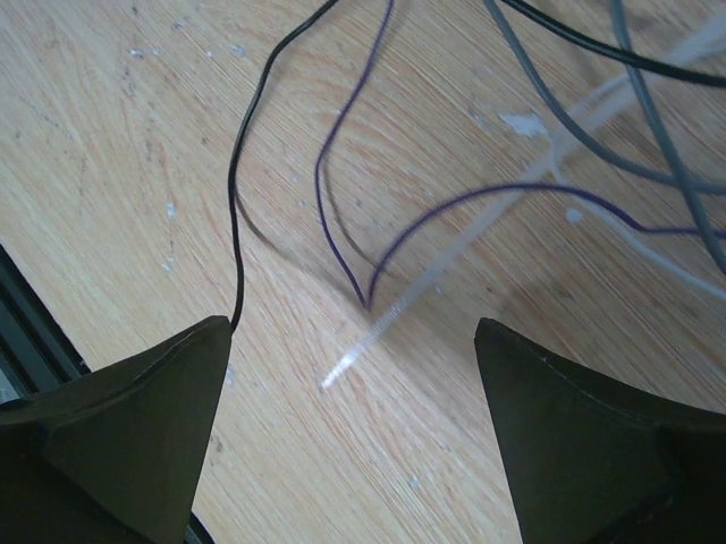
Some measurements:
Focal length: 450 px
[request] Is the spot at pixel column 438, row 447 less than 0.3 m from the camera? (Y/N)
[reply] Y
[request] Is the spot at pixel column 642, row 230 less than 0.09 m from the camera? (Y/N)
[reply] N
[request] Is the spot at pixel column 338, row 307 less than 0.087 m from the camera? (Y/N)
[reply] N
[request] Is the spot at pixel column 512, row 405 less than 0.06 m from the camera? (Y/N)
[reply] N
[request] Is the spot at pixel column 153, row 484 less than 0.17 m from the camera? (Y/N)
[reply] Y
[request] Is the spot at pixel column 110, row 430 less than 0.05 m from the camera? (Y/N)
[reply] N
